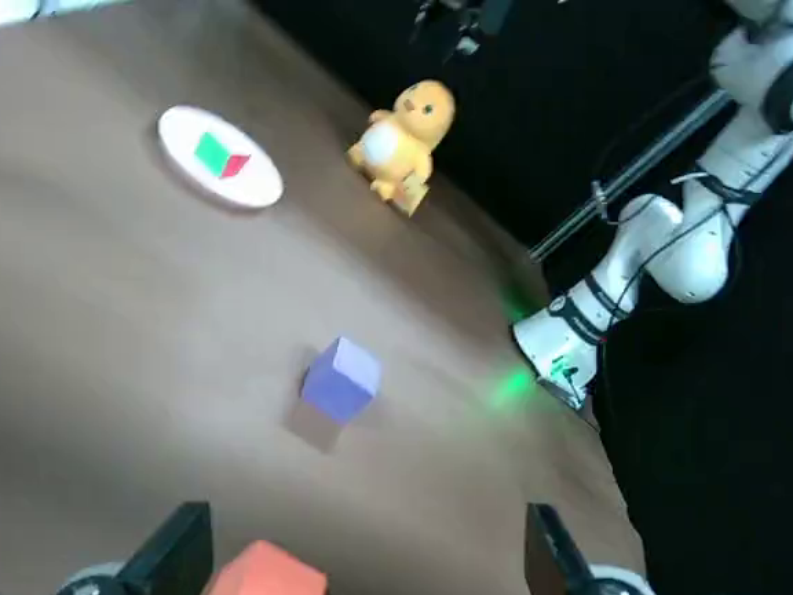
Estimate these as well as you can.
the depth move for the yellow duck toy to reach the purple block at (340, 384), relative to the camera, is closer
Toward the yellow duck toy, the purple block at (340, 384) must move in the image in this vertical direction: up.
